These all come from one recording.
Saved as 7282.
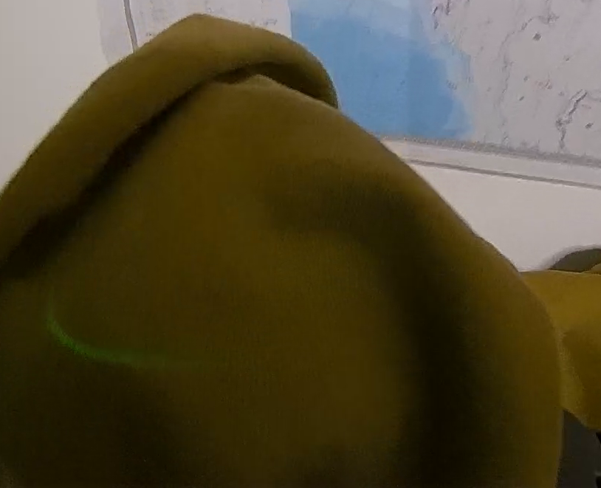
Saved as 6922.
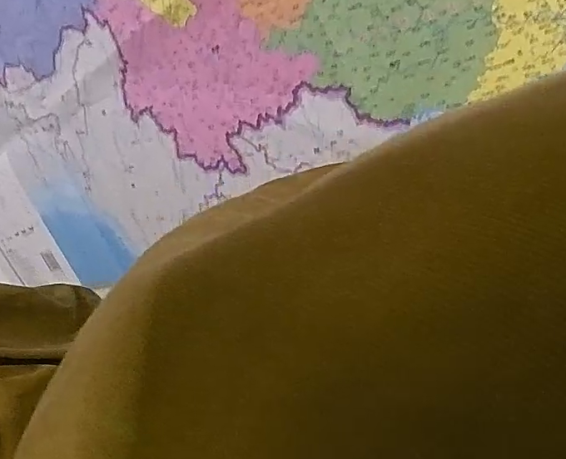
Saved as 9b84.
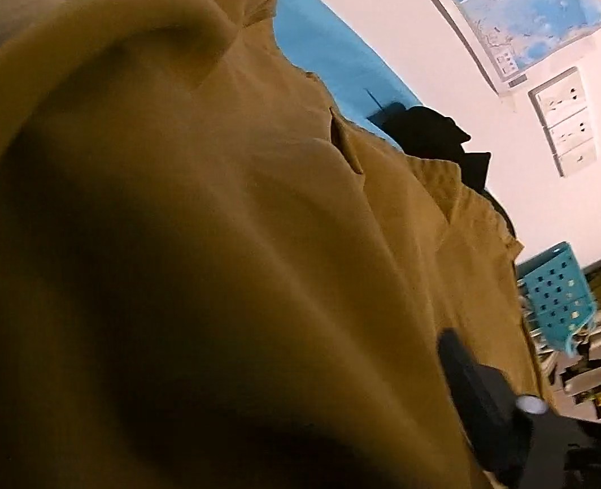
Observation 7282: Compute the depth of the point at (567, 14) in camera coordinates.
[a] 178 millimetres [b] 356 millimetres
[a] 178 millimetres

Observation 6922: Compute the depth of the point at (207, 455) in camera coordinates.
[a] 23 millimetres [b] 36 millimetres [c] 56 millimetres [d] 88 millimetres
[c] 56 millimetres

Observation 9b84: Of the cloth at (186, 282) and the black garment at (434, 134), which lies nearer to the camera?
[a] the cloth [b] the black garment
[a] the cloth

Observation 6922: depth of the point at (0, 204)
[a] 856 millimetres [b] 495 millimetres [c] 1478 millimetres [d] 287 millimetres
[b] 495 millimetres

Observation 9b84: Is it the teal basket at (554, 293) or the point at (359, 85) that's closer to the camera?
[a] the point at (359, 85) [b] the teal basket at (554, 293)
[a] the point at (359, 85)

